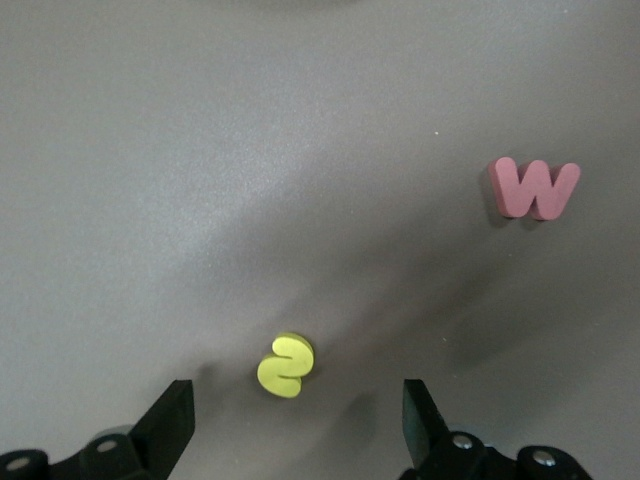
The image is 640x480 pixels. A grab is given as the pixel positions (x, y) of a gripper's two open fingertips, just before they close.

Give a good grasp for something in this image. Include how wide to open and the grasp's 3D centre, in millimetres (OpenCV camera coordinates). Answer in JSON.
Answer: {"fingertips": [[243, 338], [328, 384]], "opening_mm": 41, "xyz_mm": [-16, 50, 166]}

